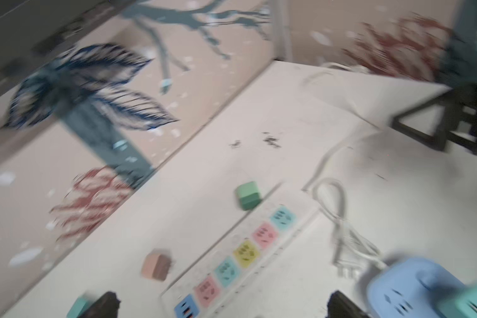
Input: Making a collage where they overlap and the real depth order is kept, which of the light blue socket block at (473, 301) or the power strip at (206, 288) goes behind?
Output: the power strip
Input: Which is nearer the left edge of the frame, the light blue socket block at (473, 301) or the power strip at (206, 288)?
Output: the power strip
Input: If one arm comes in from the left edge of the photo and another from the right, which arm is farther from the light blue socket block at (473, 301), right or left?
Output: left
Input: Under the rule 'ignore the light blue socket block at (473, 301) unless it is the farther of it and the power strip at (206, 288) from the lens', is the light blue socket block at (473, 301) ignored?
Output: yes
